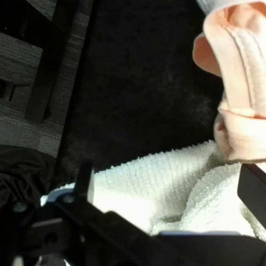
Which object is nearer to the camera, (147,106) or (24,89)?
(147,106)

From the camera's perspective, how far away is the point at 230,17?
16.5cm

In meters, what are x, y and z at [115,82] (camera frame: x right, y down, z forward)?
(-0.014, -0.039, 0.210)

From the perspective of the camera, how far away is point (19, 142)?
112.8cm

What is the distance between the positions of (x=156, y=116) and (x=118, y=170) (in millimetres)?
53

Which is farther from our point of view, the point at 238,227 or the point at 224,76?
the point at 238,227

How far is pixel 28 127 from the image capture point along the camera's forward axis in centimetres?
111.7

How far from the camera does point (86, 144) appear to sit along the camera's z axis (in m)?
0.22

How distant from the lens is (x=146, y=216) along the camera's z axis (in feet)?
0.73

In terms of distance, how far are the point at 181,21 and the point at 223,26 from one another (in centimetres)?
5.0

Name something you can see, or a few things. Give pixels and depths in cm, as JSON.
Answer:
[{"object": "white towel", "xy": [144, 181], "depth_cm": 21.4}]

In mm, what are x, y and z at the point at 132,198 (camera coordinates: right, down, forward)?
(-1, 53, 218)

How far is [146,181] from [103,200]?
38 millimetres

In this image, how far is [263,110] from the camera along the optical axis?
0.17m

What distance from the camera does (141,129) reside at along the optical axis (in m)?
0.22

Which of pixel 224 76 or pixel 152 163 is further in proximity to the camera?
pixel 152 163

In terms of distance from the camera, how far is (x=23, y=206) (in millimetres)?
104

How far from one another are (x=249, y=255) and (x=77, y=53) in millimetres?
1074
